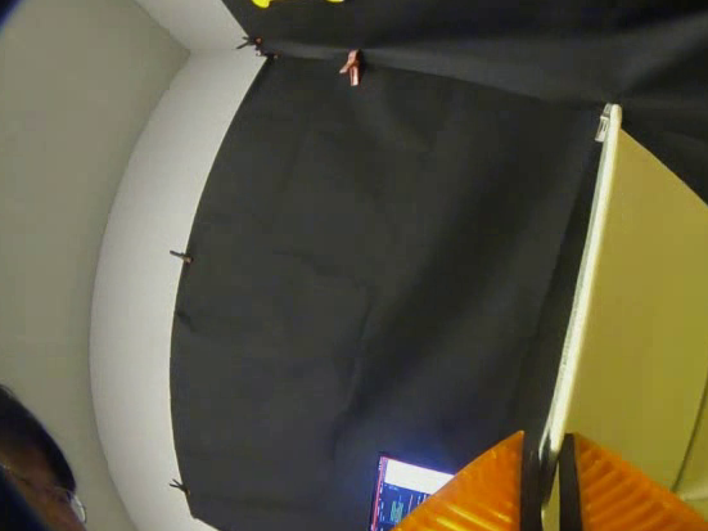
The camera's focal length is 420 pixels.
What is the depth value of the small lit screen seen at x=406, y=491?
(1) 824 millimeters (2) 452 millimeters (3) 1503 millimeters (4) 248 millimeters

(1)

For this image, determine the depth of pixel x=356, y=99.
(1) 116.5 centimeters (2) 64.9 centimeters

(1)

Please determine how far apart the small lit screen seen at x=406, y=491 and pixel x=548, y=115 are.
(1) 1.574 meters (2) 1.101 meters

(2)

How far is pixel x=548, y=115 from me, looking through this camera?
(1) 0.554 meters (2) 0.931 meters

(2)

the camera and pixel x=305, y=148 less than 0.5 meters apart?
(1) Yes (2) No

(2)

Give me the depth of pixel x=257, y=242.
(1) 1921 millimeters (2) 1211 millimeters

(2)

